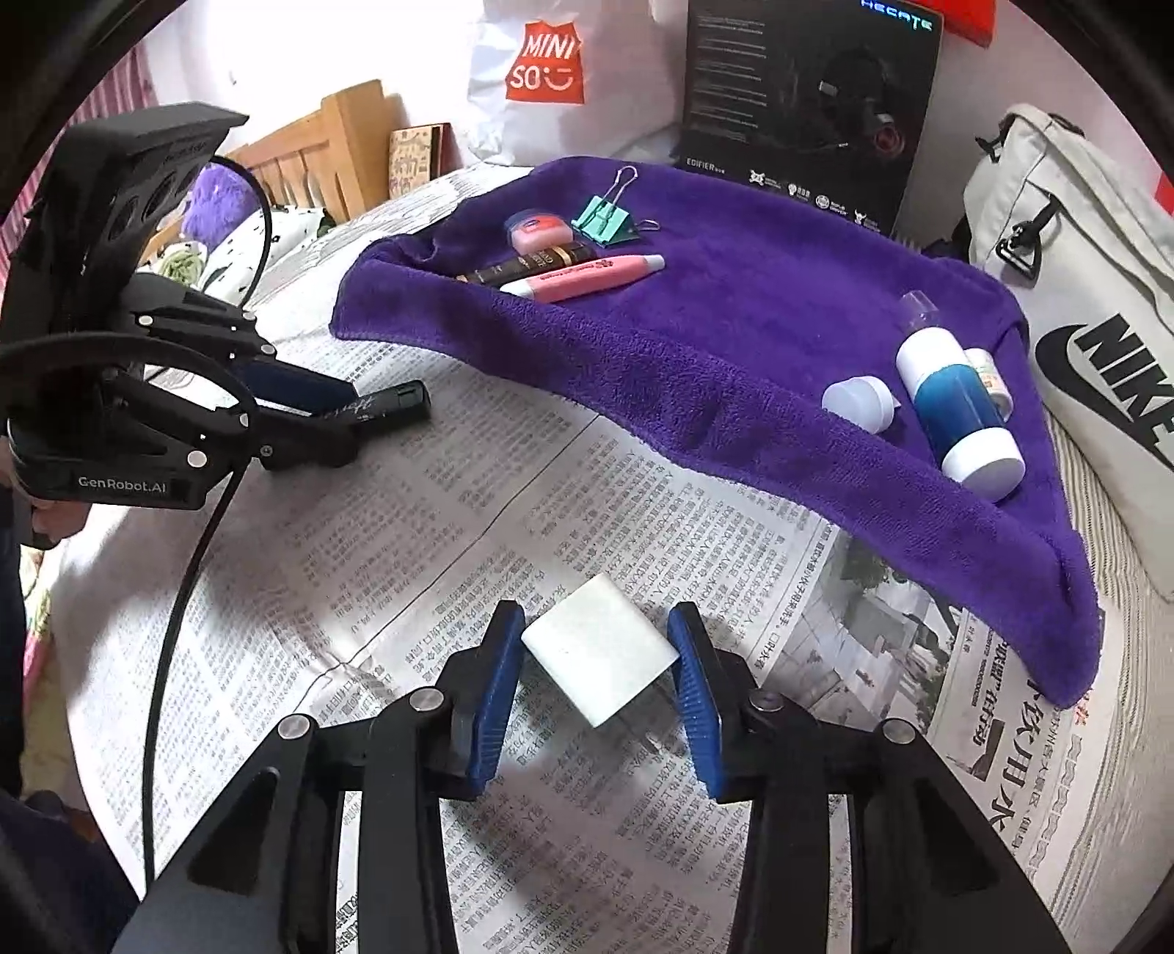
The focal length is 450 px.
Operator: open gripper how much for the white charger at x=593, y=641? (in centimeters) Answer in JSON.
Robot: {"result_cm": 2.5}
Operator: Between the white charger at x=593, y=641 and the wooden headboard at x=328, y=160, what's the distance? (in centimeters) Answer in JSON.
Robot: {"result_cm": 110.1}
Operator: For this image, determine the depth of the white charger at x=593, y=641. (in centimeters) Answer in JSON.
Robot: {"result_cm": 10.0}
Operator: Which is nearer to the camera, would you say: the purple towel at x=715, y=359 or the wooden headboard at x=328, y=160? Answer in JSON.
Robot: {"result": "purple towel"}
